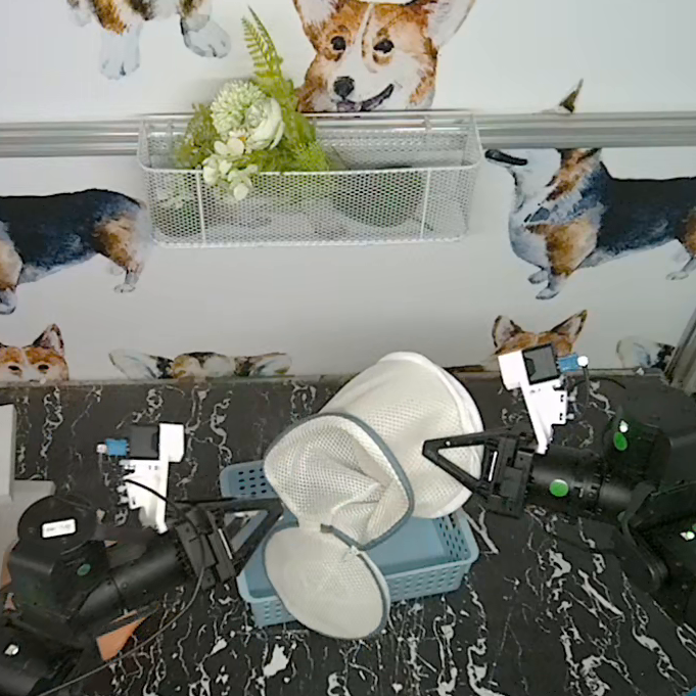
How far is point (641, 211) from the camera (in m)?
1.066
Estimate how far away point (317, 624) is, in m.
0.871
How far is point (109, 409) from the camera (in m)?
1.213
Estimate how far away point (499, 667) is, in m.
0.927
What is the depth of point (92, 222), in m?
1.051
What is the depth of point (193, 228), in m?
0.909
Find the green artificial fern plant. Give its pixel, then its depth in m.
(253, 127), 0.789 m
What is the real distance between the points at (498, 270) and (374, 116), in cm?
31.1
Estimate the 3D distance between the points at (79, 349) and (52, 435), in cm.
15.1
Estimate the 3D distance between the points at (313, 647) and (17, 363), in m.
0.683
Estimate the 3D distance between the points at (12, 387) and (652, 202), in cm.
100.8
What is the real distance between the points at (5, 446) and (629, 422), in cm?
71.2
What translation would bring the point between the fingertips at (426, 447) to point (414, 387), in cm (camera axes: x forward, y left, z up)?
-1.8, 1.4, 5.4
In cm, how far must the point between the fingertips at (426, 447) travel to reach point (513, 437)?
8.6
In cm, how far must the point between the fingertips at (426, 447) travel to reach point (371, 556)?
13.5
